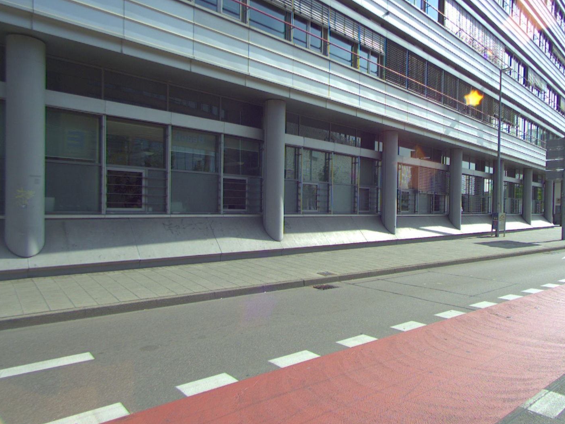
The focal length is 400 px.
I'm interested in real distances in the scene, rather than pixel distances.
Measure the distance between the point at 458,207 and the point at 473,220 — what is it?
97.2 inches

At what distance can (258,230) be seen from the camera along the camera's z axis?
37.2ft

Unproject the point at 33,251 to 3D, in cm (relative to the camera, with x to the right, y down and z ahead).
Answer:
(-462, 71, 776)

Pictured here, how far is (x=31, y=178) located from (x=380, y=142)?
39.9ft

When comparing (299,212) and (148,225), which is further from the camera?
(299,212)

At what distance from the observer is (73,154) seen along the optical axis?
29.8 feet

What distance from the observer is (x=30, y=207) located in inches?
303

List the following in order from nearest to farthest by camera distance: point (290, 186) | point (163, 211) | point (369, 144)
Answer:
point (163, 211)
point (290, 186)
point (369, 144)

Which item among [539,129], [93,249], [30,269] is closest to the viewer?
[30,269]

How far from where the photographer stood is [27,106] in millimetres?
7617

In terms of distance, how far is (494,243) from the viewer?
16.8 meters

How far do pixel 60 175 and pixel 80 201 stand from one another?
641mm

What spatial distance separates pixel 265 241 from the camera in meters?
11.2

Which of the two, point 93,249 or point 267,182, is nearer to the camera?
point 93,249

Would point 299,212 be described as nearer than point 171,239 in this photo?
No

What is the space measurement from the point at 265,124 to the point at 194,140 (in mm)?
2075

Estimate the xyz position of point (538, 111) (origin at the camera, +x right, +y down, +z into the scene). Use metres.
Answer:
(17.37, -6.54, 26.00)

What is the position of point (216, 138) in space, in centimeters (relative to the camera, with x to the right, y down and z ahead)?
(-182, -197, 1127)

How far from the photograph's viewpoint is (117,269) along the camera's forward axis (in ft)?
28.1

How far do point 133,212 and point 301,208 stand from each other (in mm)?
5306

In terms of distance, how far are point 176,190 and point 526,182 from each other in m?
26.5

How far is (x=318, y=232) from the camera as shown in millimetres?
12736

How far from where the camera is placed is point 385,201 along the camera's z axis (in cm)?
1546
